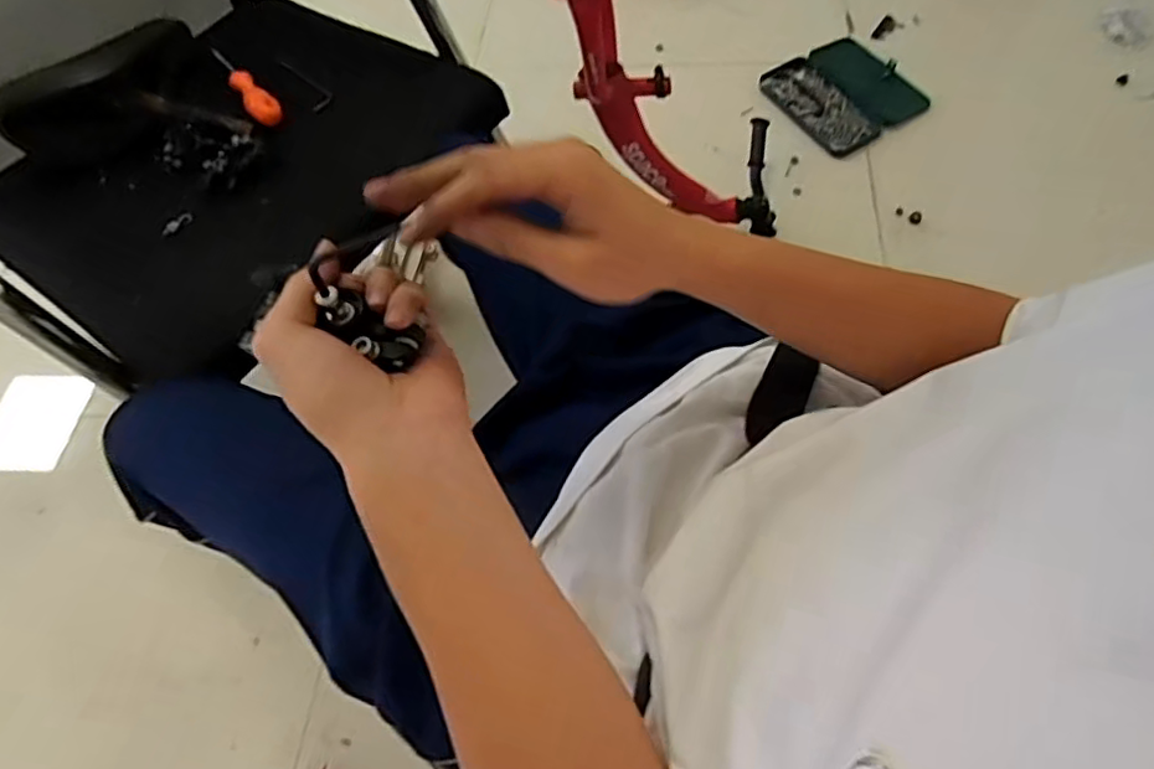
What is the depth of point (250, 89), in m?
0.856
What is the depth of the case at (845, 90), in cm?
140.2
